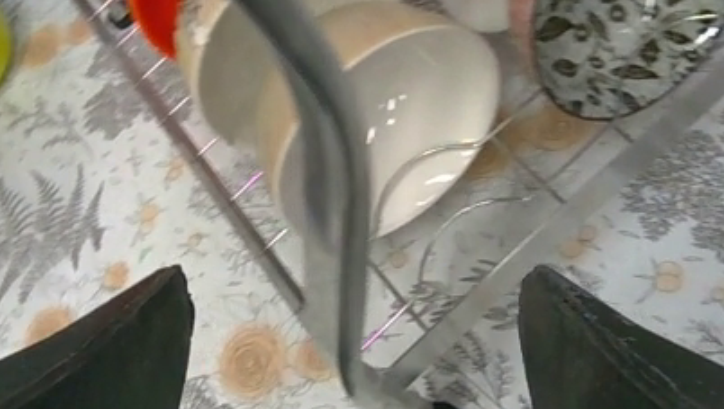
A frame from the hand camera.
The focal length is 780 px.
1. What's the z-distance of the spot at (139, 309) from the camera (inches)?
4.7 in.
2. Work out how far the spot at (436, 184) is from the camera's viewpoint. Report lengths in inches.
14.8 in.
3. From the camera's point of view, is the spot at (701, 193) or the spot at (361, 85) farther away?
The spot at (701, 193).
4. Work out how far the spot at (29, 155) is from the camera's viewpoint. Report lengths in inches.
21.7 in.
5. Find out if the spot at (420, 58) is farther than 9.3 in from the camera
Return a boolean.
True
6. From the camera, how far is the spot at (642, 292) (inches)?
14.3 in.
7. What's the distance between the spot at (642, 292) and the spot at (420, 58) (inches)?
6.0 in.
